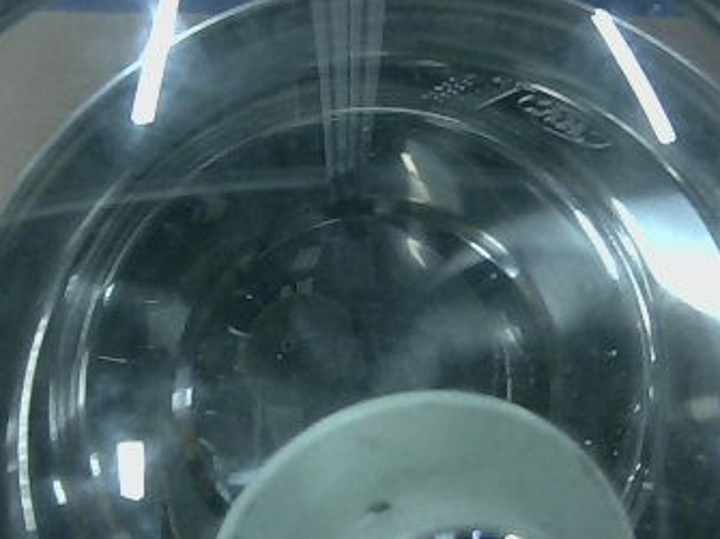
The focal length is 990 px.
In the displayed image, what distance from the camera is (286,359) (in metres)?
0.288

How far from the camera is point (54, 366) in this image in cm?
22.6

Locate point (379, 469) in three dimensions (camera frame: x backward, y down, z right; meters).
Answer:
(-0.156, 0.031, 0.003)

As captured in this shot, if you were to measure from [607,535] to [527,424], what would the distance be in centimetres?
2.2

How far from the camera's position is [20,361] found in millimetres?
219

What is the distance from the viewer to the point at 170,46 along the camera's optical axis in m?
0.207

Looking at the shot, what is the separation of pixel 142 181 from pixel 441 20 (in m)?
0.076

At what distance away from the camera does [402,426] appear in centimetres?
16.0

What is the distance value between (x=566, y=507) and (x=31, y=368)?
124 millimetres

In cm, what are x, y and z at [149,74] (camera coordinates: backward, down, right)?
(-20.9, -4.1, -4.4)

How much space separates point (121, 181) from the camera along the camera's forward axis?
0.728 feet

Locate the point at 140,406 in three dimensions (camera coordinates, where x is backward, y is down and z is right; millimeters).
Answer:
(-249, 35, -55)

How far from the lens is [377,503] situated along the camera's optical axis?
15.2cm

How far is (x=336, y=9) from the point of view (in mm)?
208

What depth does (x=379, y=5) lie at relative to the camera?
0.684ft
